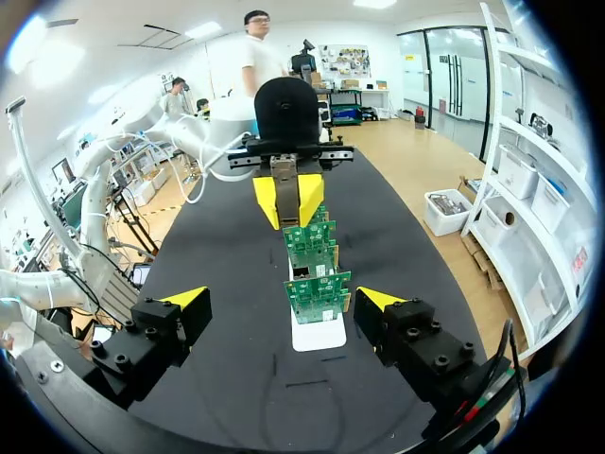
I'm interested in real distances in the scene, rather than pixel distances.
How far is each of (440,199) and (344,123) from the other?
291.3cm

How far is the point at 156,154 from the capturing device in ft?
12.243

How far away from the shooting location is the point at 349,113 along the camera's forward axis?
3534mm

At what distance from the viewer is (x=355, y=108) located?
3.488 metres

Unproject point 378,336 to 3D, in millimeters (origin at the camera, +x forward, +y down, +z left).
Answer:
(74, 52, -40)

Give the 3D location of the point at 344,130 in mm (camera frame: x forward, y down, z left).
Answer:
(3295, -1653, -968)

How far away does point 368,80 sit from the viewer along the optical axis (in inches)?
134.15

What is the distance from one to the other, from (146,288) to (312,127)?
501mm

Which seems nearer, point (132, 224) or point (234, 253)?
point (234, 253)

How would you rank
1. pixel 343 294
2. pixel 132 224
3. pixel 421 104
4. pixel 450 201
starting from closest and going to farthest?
1. pixel 343 294
2. pixel 450 201
3. pixel 132 224
4. pixel 421 104

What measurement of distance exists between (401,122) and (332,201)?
432.1 centimetres

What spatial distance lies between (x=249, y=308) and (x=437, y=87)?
16.103ft

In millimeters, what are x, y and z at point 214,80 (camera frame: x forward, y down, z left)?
(3129, -2892, 1586)

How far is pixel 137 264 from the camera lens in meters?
1.029

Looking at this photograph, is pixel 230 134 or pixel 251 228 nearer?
pixel 230 134

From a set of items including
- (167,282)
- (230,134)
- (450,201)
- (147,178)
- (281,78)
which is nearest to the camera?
(281,78)

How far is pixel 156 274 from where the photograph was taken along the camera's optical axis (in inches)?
16.33

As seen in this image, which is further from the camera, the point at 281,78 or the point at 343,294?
the point at 343,294

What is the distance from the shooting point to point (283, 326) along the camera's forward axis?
28.6 centimetres

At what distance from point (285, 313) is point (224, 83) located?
437.0cm

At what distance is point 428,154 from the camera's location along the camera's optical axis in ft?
7.335

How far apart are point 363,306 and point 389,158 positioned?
2.639 m

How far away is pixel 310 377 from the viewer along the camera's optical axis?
0.214m
